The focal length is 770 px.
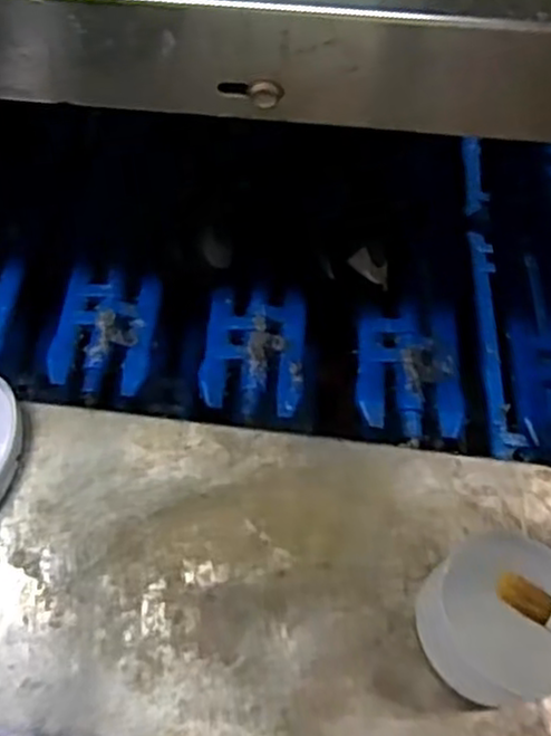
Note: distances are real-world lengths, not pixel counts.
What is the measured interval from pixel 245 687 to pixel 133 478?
6.57 inches

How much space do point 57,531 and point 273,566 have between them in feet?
0.551

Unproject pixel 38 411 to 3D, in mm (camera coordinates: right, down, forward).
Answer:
(-205, 37, 662)

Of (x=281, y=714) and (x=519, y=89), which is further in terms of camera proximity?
(x=281, y=714)

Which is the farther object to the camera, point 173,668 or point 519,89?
point 173,668

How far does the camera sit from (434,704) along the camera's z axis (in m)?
0.584

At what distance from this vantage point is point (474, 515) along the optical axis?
2.119 ft

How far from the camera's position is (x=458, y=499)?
2.126ft

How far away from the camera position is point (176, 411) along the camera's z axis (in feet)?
2.989

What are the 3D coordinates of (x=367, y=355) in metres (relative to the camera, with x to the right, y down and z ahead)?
(0.083, -0.015, 0.736)

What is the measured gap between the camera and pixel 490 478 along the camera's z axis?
2.169ft

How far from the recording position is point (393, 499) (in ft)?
2.087

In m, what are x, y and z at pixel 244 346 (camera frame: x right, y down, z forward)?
(-0.030, -0.022, 0.723)

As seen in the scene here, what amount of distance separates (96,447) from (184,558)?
0.376 feet

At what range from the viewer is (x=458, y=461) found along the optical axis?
66.3 cm

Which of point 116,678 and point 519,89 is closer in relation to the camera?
point 519,89

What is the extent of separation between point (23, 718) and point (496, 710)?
0.319 m

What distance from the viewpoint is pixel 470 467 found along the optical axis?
2.173 ft

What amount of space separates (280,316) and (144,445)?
0.628ft

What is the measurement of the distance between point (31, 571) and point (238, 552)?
0.156 metres

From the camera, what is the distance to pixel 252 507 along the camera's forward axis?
632mm
